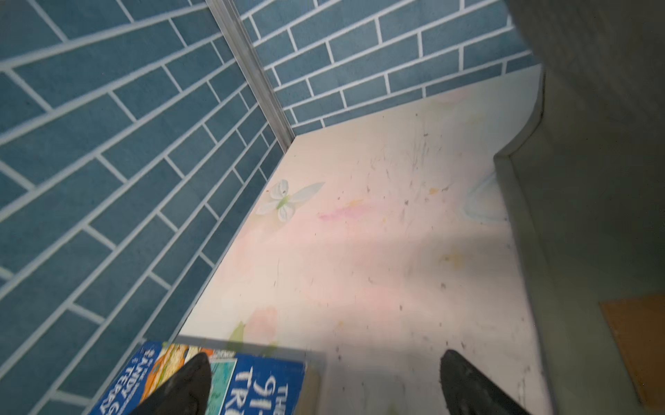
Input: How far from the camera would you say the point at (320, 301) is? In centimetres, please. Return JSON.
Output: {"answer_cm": 22.6}
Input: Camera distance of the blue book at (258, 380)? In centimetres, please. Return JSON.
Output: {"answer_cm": 16.9}
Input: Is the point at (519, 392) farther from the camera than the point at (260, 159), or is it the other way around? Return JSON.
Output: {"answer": "point at (260, 159)"}
